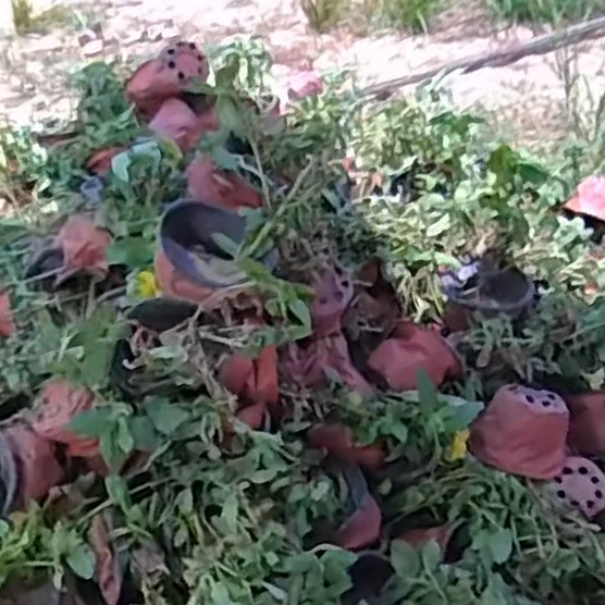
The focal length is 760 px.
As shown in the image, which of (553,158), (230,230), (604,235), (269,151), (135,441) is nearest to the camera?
(135,441)

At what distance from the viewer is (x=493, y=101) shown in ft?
7.918

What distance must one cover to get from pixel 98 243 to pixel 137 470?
243 millimetres

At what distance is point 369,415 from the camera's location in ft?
2.425

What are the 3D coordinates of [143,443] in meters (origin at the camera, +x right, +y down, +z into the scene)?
(-0.126, 0.112, 0.594)

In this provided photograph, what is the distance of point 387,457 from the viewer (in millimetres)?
740

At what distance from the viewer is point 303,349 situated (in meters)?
0.753

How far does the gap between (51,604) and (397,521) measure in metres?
0.346

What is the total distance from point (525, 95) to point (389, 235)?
5.561 feet

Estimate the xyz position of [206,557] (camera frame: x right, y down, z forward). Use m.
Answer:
(-0.076, 0.202, 0.590)

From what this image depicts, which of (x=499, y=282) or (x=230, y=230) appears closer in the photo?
(x=230, y=230)

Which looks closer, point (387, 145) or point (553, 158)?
point (387, 145)

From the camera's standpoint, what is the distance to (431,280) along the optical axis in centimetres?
89.8

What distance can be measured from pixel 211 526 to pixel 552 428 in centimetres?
37.0

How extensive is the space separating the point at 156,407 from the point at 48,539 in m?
0.138

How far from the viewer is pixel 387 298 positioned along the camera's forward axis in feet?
2.889

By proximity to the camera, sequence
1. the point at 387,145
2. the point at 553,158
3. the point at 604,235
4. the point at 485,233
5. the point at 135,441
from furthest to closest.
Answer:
the point at 553,158 > the point at 604,235 > the point at 387,145 > the point at 485,233 > the point at 135,441

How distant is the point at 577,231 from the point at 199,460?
0.735m

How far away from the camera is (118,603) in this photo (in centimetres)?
60.6

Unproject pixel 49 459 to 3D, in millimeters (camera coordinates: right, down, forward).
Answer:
(-213, 132, 629)

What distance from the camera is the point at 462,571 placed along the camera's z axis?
712 mm

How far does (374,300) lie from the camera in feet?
2.892
